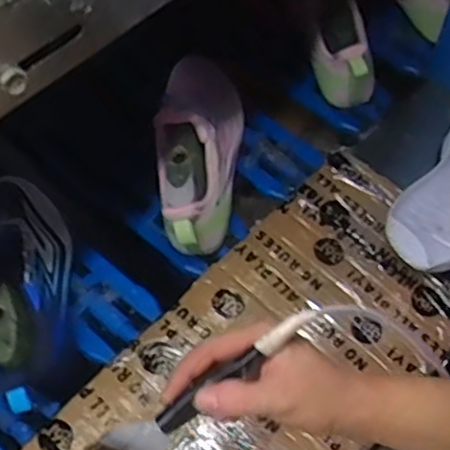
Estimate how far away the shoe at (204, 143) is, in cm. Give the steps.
Edges: (210, 60), (179, 252)
Real span across the view ≈ 21.1 cm
Span in the image = √((210 − 179)² + (252 − 60)²) = 194 px
Focal length ≈ 650 px
Distance = focal length × real span ÷ span in the image = 650 × 21.1 ÷ 194 = 70.7 cm
